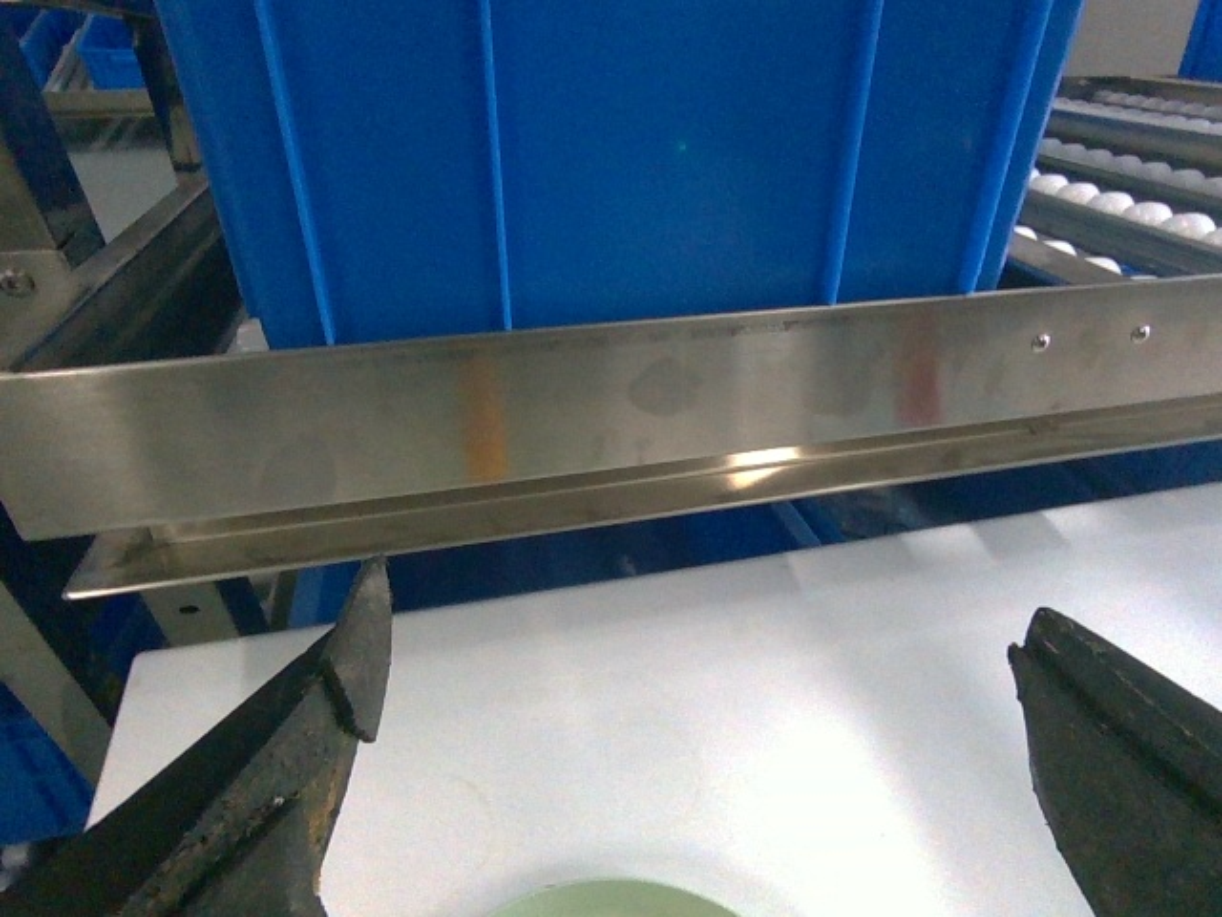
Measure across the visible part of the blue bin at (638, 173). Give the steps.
Real span: about 31.2 cm
Edge pixels: (210, 173), (1026, 173)
Apparent span = 1026 - 210 = 816 px
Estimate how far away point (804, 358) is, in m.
0.330
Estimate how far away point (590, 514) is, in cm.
35.5
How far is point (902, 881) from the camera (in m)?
0.317
